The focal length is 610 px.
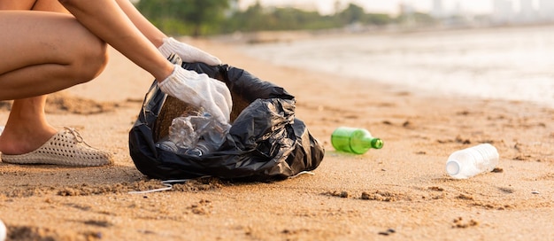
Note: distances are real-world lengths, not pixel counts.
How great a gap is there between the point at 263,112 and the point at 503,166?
138cm

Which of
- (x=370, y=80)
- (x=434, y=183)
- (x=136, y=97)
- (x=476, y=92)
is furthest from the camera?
(x=370, y=80)

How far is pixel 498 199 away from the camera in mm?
2303

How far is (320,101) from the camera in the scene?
6348mm

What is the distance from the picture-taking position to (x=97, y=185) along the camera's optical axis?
228 cm

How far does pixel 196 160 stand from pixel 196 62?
554mm

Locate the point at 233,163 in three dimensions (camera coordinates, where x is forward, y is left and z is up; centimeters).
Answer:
(229, 16, -16)

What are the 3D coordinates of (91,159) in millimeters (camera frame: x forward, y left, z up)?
(2740, 830, -176)

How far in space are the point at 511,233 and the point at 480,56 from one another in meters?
14.2

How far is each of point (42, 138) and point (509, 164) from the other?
226 centimetres

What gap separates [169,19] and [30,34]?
70311mm

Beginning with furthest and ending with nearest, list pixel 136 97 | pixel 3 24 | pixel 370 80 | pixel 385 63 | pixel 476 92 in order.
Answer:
pixel 385 63 → pixel 370 80 → pixel 476 92 → pixel 136 97 → pixel 3 24

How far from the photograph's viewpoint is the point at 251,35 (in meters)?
78.6

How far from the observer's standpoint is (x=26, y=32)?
2143 mm

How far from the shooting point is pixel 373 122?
15.4ft

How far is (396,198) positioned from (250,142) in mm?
581

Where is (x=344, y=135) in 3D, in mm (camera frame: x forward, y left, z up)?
(3422, -379, -82)

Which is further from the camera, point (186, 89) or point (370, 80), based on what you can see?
point (370, 80)

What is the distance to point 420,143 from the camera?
3748mm

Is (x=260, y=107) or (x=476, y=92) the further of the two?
(x=476, y=92)

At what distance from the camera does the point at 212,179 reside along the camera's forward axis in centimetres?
238

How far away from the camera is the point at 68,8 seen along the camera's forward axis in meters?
2.15

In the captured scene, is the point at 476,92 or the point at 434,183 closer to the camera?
the point at 434,183
